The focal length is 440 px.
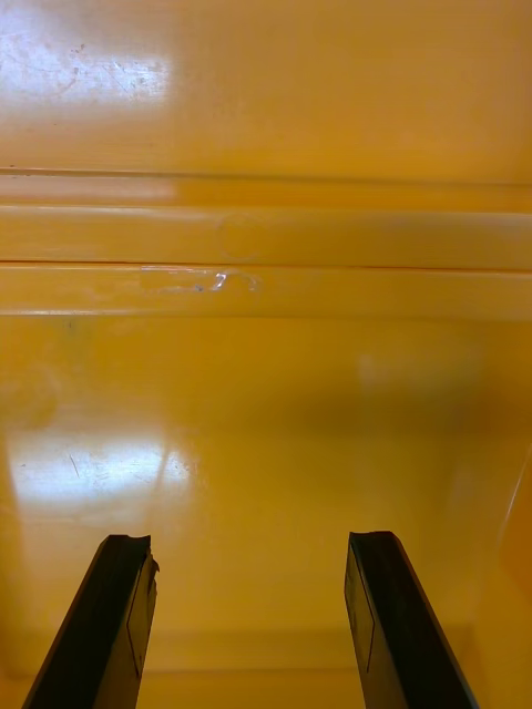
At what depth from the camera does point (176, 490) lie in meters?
0.221

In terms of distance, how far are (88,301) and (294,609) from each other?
0.762ft

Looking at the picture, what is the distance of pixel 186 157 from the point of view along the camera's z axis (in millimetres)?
162

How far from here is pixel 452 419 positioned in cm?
21.0

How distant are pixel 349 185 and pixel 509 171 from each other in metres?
0.062

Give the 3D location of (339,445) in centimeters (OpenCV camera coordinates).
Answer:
(4.1, 5.0, 21.4)

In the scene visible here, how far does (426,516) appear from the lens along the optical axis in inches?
9.21

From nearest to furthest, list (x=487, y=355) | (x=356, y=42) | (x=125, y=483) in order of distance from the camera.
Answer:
(x=356, y=42)
(x=487, y=355)
(x=125, y=483)

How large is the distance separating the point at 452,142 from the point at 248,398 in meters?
0.133

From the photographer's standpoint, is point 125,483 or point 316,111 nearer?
point 316,111

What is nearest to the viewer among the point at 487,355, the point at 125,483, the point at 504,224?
the point at 504,224

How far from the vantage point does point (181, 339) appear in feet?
0.620

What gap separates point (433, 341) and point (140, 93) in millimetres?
155

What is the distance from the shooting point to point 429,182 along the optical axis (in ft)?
0.551

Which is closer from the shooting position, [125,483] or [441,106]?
[441,106]

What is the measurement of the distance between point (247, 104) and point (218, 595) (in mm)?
252

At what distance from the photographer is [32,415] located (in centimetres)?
20.1

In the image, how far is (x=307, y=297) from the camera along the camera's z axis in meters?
0.117

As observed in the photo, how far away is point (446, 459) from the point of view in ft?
0.720

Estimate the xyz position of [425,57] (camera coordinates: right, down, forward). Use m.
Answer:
(0.060, -0.101, 0.152)

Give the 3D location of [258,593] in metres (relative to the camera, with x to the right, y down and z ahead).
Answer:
(0.002, 0.145, 0.252)

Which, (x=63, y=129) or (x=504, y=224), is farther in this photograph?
(x=63, y=129)
